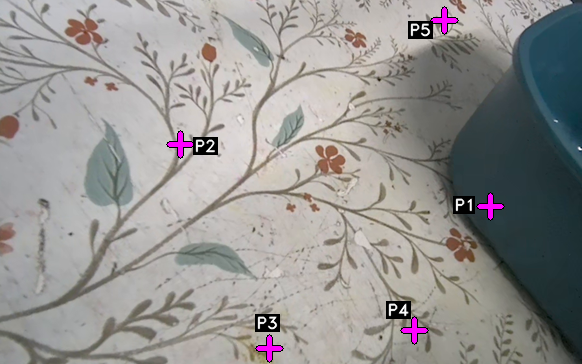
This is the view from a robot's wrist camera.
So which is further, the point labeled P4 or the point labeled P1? The point labeled P1
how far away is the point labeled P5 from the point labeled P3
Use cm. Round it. Approx. 26 cm
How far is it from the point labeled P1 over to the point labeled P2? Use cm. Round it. Approx. 14 cm
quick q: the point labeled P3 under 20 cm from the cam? Yes
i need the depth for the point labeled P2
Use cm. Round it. Approx. 18 cm
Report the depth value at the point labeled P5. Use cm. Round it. Approx. 32 cm
